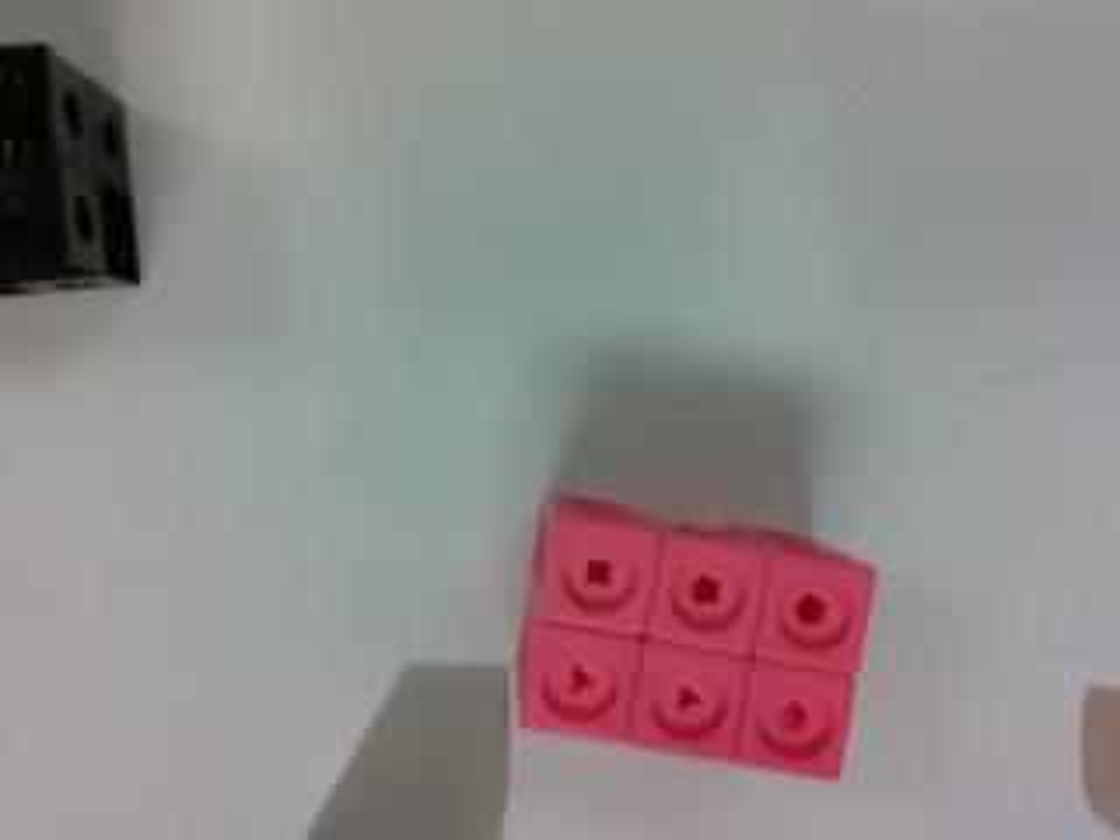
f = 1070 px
The pink block at <799, 708> has a width of 1.8 centimeters.
